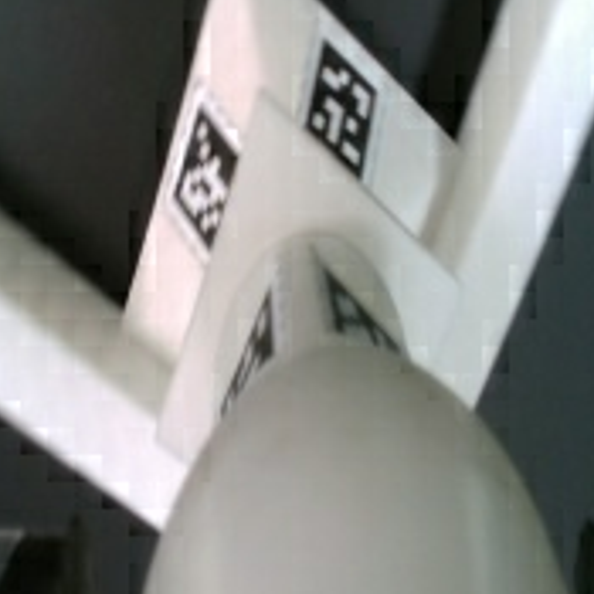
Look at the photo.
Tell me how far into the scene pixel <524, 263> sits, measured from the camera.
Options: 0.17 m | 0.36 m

0.17 m

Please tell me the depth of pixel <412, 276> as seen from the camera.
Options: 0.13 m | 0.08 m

0.13 m

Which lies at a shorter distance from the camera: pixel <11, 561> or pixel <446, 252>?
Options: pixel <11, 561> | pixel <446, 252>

pixel <11, 561>

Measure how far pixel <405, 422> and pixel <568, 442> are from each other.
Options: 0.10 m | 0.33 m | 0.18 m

0.18 m

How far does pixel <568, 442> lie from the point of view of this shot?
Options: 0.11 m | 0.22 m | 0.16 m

0.22 m

